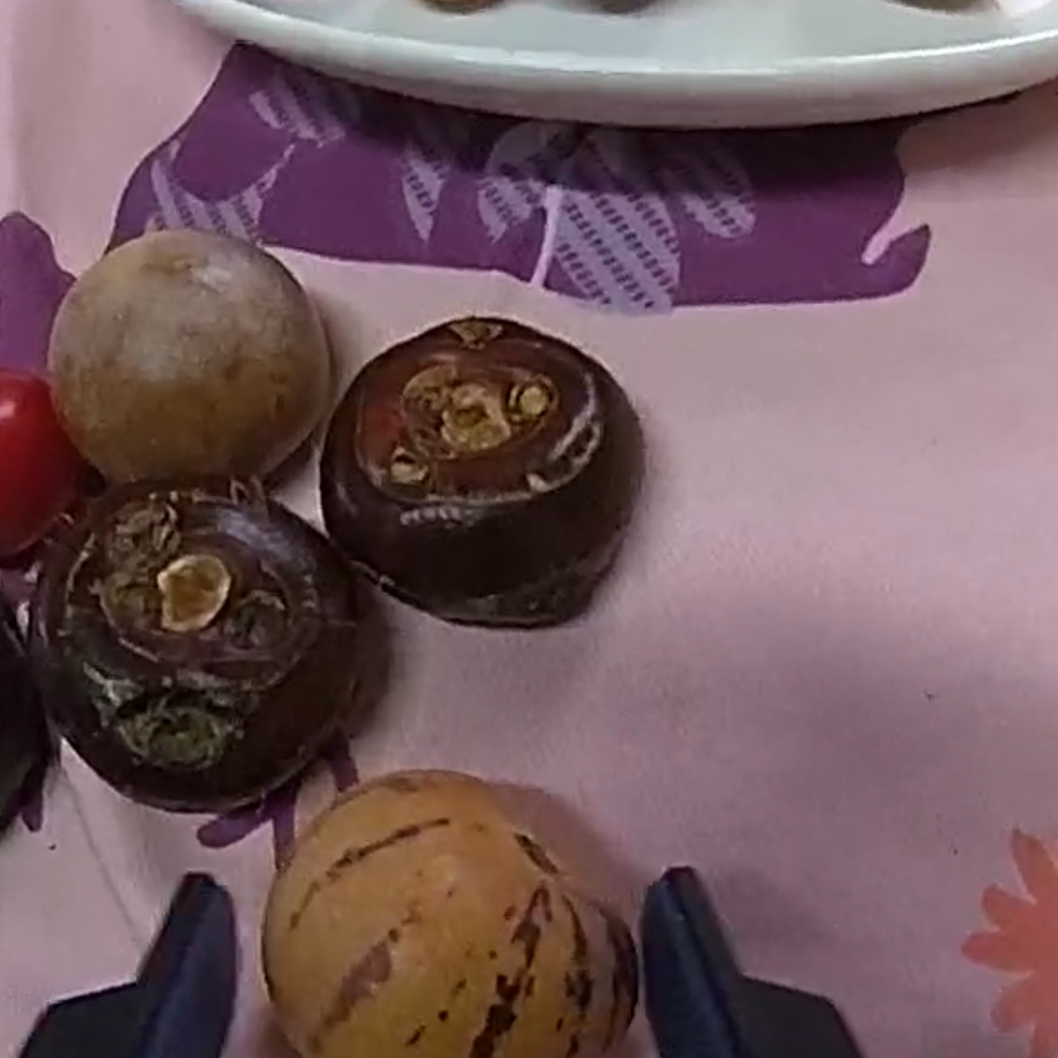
- Using the tan fruit at column 451, row 986 as the origin, is the white plate at column 764, row 33 up or down along the image's vertical axis?
- up
- Someone wants to drag the tan fruit at column 451, row 986 to the white plate at column 764, row 33. Do they drag it right or left in the picture?
- right
- Given that the white plate at column 764, row 33 won't move, must the chestnut at column 480, row 451 go left or right to reach it?
- right
- Does the chestnut at column 480, row 451 span more than 2.1 centimeters in width?
- yes
- Benchmarked against the white plate at column 764, row 33, is the tan fruit at column 451, row 986 farther or closer from the viewer's standpoint?
- closer
- To reach the tan fruit at column 451, row 986 in this image, which way should the chestnut at column 480, row 451 go vertically?
- down
